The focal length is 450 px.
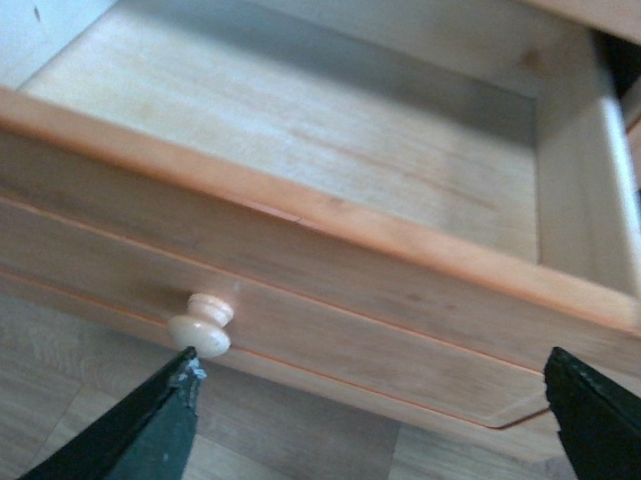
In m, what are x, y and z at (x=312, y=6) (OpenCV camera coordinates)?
(-0.006, -0.189, 0.370)

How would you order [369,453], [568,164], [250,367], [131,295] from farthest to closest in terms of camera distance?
1. [369,453]
2. [568,164]
3. [250,367]
4. [131,295]

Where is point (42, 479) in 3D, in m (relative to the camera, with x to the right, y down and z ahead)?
(-0.038, 0.033, 0.060)

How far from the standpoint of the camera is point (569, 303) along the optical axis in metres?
0.129

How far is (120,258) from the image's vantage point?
170 mm

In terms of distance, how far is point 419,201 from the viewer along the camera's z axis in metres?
0.291

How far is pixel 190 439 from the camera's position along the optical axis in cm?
9.1

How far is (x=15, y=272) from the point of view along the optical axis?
20.9 cm

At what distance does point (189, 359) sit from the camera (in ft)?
0.299

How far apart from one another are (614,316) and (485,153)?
0.723ft

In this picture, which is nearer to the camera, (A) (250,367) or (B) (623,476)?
(B) (623,476)

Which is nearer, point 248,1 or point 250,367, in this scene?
point 250,367

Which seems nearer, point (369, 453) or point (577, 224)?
point (577, 224)

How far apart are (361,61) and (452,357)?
0.271m

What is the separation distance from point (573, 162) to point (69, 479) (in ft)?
0.981

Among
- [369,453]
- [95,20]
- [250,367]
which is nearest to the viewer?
[250,367]

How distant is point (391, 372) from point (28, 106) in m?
0.160

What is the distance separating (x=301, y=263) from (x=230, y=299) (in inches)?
1.81

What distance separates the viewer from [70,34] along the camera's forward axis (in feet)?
1.021

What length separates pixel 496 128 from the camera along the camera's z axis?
0.348m

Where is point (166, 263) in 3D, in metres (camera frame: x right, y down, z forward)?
(-0.056, 0.009, 0.164)

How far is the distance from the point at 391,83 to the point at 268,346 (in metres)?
0.243

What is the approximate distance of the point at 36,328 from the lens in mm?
498
